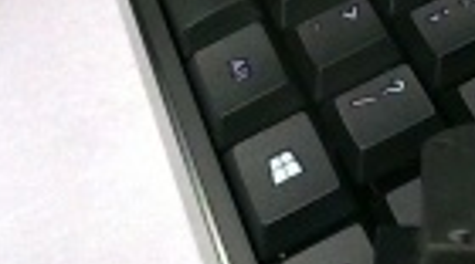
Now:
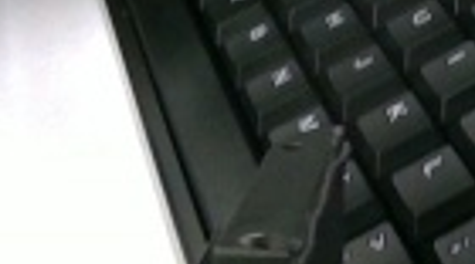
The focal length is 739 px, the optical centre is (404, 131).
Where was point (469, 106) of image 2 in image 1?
out of view
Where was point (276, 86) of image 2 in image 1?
out of view
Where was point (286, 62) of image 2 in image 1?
out of view
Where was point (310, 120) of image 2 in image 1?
out of view
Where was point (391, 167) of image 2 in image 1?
out of view
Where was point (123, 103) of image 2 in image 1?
out of view
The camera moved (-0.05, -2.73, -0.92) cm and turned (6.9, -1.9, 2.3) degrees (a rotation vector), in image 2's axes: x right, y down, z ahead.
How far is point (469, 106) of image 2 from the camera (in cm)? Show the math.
In image 1: out of view, so can't triangulate
Depth by eye ≈ 16.7 cm
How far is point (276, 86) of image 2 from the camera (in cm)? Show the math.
In image 1: out of view, so can't triangulate
Depth by eye ≈ 18.2 cm
